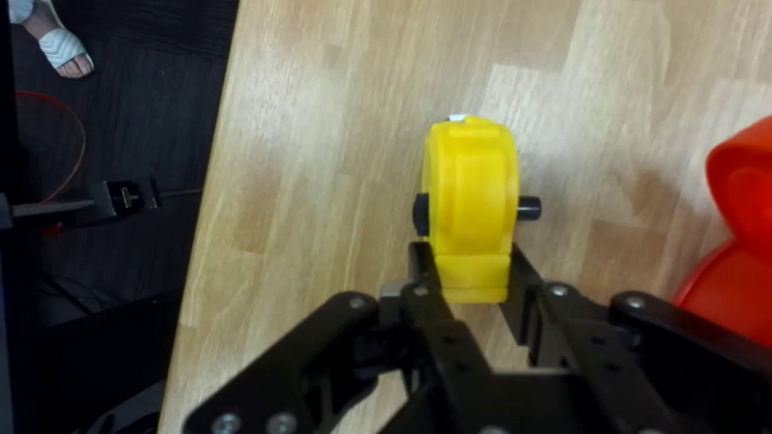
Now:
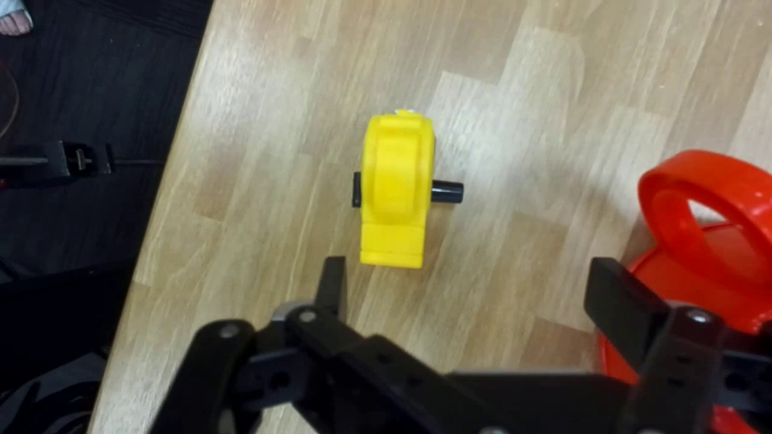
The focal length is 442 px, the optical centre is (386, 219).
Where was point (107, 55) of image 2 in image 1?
[160, 86]
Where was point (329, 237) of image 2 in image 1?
[379, 265]
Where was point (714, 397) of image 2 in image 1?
on the gripper
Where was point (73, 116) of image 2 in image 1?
[135, 148]
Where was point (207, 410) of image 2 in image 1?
on the gripper
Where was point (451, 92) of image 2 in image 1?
[506, 87]
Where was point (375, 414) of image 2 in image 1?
on the gripper
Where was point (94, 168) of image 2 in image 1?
[141, 204]
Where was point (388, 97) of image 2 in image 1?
[432, 101]
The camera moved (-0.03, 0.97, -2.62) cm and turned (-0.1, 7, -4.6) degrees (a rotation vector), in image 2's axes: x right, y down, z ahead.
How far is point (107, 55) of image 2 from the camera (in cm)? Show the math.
Match in image 1: (160, 86)
Lens distortion: small
With the camera's turn undone = (160, 86) rotated by (0.1, -7, 4.6) degrees = (100, 54)
Shift in x = 100 − 107 = -7 px, too small to triangulate
Depth ≈ 105.9 cm
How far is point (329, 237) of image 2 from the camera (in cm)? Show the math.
Match in image 1: (379, 265)
Lens distortion: small
With the camera's turn undone = (379, 265) rotated by (0.1, -7, 4.6) degrees = (321, 262)
Shift in y = 262 − 237 = 25 px
Pixels from centre = 262 − 219 = 43 px
Depth = (focal length × move down − pixels from centre × move ahead) / shift = (442 × 0.97 − 43 × (-2.62)) / 25 = (428.74 − (-112.66)) / 25 = 541.4 / 25 = 21.7 cm
